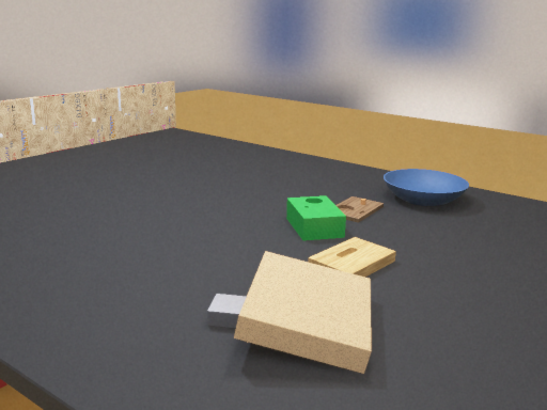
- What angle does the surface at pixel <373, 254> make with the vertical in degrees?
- approx. 89 deg
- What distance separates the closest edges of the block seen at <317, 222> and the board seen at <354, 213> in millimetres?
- approx. 8 millimetres
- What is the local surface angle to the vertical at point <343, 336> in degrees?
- approx. 80 deg
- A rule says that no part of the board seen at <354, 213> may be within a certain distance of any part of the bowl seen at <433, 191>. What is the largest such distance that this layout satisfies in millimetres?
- approx. 34 millimetres
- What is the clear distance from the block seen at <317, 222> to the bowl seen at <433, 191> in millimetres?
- approx. 158 millimetres
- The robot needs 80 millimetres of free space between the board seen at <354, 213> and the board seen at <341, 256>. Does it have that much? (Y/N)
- Y
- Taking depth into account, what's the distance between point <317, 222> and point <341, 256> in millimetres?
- approx. 97 millimetres
